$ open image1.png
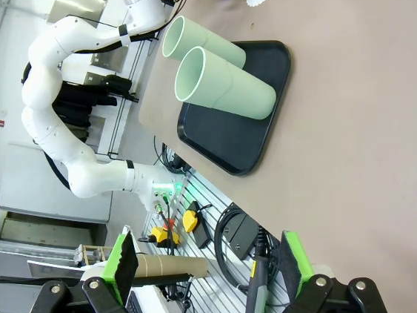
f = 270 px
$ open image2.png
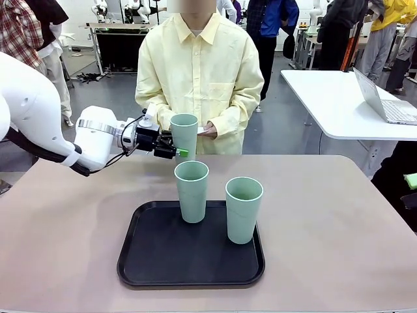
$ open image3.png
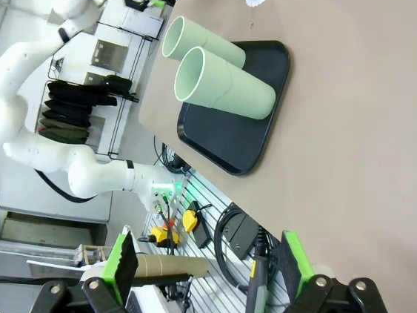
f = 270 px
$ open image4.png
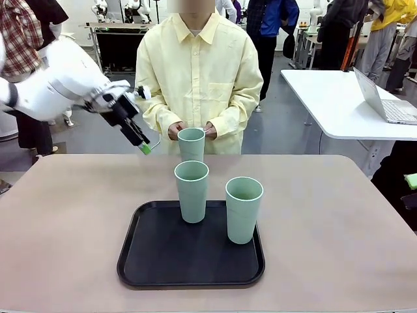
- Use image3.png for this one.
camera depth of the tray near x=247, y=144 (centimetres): 48.3
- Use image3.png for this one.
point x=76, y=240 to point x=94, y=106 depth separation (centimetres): 60.1
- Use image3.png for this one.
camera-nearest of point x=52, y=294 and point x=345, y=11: point x=52, y=294
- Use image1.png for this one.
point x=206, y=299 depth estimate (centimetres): 66.1
